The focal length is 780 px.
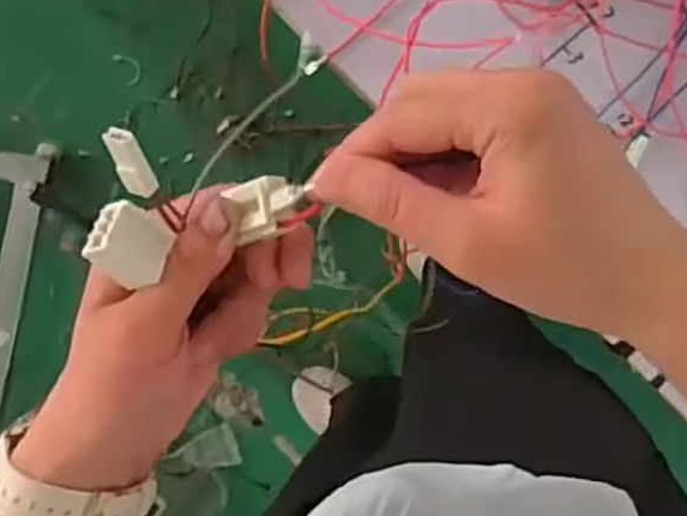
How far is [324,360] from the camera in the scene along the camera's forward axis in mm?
1338

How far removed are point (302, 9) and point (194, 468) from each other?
0.98m

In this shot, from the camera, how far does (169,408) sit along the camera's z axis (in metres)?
0.32

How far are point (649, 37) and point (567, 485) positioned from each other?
1.173ft

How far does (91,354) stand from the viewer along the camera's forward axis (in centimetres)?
29.7

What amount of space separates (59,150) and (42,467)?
1.11 m

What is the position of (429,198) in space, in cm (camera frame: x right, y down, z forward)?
(2.9, -1.9, 24.5)

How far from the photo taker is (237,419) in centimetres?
140.2

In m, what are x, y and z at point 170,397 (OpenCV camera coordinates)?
(-0.063, 0.052, 0.313)

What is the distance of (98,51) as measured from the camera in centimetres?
135.2

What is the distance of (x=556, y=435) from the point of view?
738 millimetres

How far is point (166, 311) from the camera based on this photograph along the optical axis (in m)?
0.29

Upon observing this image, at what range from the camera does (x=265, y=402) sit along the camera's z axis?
1.41 metres

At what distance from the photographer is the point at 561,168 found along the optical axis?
0.23 m

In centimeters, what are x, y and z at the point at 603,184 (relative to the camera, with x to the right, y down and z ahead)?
(8.3, -2.3, 23.5)
